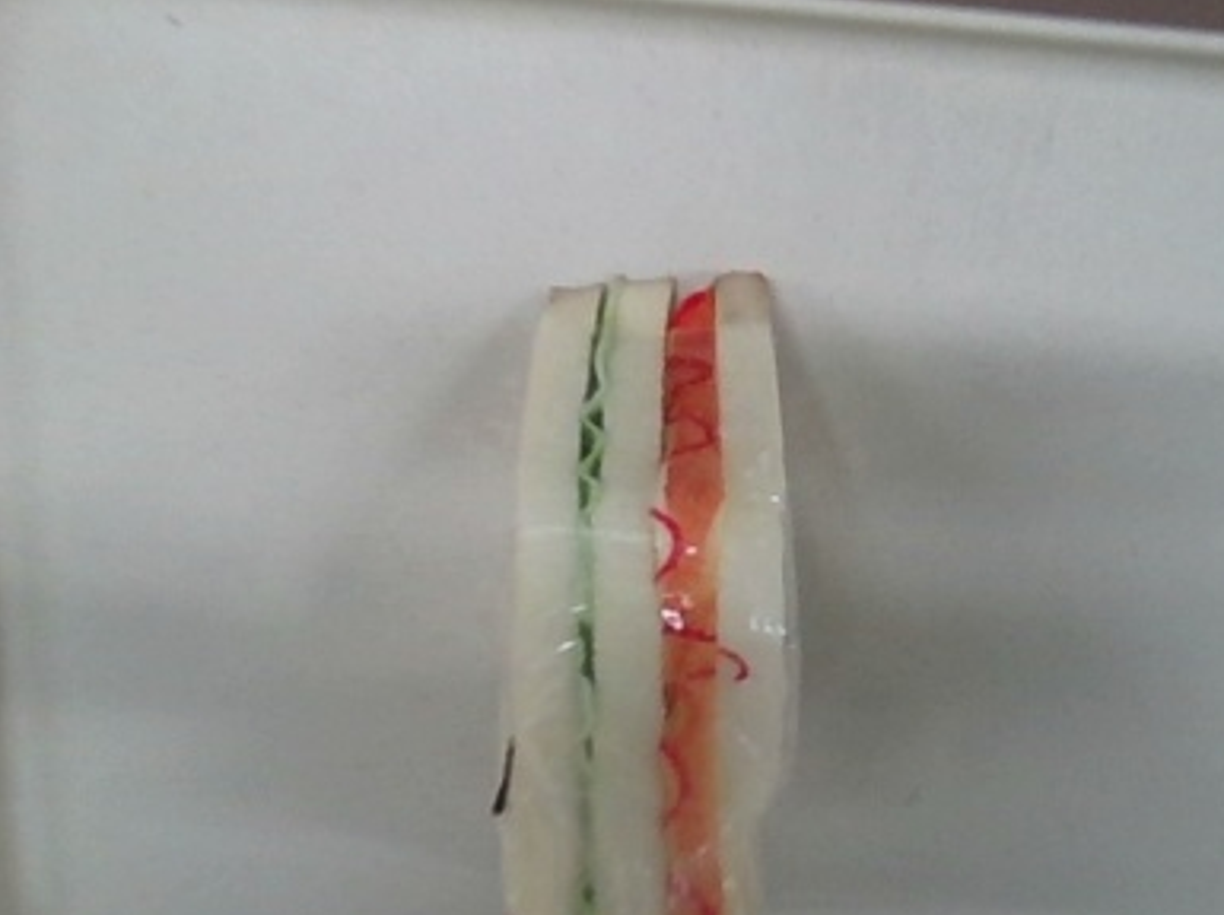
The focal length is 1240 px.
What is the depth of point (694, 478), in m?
0.227
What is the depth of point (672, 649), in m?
0.215
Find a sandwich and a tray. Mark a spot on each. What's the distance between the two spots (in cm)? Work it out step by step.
Sandwich: pixel (646, 668), depth ≈ 21.4 cm
Tray: pixel (220, 268), depth ≈ 26.3 cm
Difference across the image ≈ 12.1 cm
Depth difference = 26.3 − 21.4 = 4.9 cm
Straight-line distance = √(difference across the image² + depth difference²) = √(12.1² + 4.9²) = 13.1 cm
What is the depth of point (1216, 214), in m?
0.248
